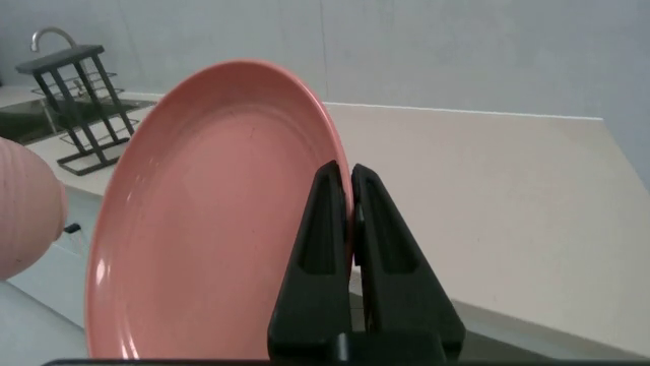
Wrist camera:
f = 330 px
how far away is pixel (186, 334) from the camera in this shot Around 153mm.
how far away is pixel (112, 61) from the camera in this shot Around 1269mm.
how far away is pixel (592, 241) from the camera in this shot Around 315mm.
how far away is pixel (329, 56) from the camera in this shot Around 879mm.
